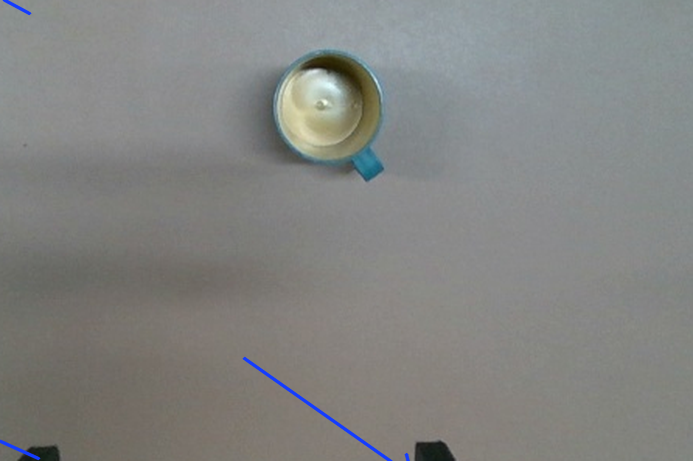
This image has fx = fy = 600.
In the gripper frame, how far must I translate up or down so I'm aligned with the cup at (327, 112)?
up: 12.4 centimeters
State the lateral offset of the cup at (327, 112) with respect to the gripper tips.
right: 5.6 centimeters
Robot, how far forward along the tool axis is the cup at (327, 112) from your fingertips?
38.8 centimeters
